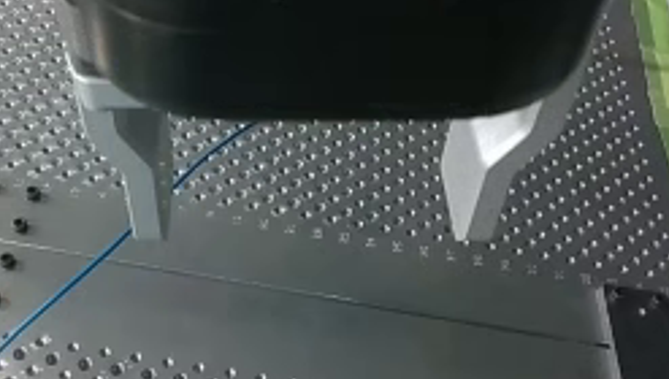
Input: Is it pixel (637, 334) or pixel (247, 372) that's closer to the camera?
Output: pixel (247, 372)
Input: Tell me the distance from the viewpoint to pixel (293, 134). Give it in centimeters. Number only.
Output: 66.5
Input: Where along the depth axis is pixel (632, 304), counting from the camera? Give it in centimeters. Number only.
Output: 61.5
Input: Find the distance between pixel (445, 223) and pixel (247, 372). Give it in centimeters. Number only.
Output: 20.3
Input: Looking at this photo, what's the depth of pixel (450, 293)? Give it in centimeters. Number only.
Output: 59.3
Input: I'm wondering how far pixel (637, 334) is from pixel (450, 293). Give it in centimeters. Number only.
Output: 13.1
Input: Along the viewing direction, how far away is pixel (497, 293)? Give it in centimeters. Number only.
Output: 60.2
Input: Depth to pixel (445, 223), please. Give it in centimeters. Number only.
Output: 63.6
